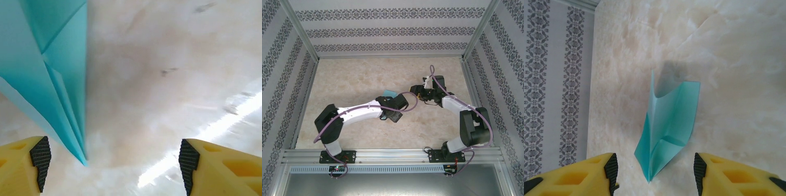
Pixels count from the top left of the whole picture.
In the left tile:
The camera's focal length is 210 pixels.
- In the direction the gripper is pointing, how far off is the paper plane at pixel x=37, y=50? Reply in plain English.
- Looks like 0.091 m.
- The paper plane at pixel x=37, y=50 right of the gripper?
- No
